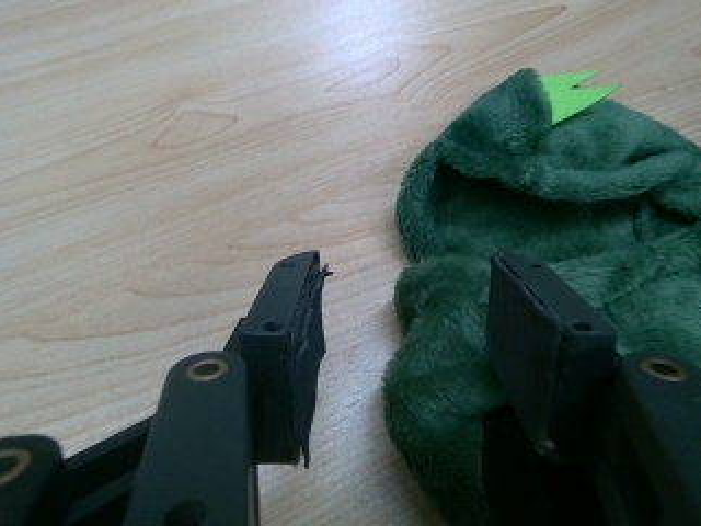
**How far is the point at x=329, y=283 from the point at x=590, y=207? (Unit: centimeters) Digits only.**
9.2

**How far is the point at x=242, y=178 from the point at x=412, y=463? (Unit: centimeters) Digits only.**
10.6

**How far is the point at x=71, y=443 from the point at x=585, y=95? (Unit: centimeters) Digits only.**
18.5

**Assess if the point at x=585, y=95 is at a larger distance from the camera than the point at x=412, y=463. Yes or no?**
yes

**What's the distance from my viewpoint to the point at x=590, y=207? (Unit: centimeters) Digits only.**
15.9

